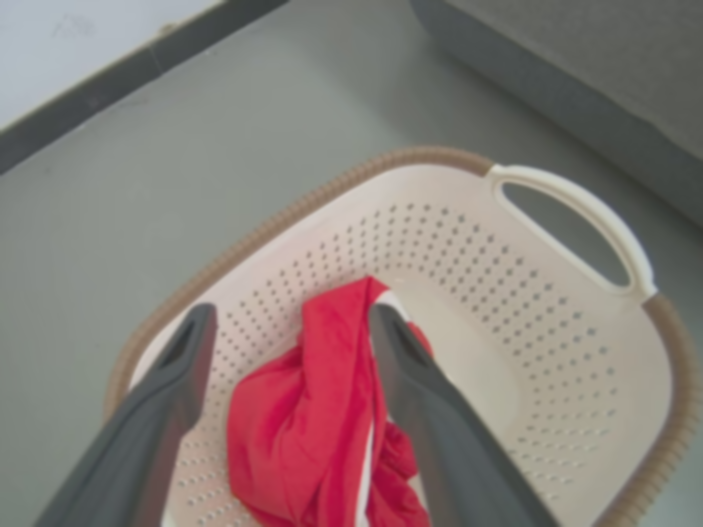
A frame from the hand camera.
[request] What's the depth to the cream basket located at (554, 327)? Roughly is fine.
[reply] approx. 11 inches
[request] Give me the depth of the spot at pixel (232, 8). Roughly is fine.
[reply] approx. 23 inches
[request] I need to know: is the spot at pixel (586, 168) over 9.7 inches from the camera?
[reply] yep
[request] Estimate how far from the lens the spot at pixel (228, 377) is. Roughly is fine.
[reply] approx. 13 inches
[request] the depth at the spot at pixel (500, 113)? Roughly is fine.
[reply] approx. 21 inches
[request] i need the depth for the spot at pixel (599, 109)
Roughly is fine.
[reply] approx. 14 inches
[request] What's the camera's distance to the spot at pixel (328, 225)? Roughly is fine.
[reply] approx. 12 inches
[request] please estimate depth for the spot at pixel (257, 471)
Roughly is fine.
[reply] approx. 11 inches
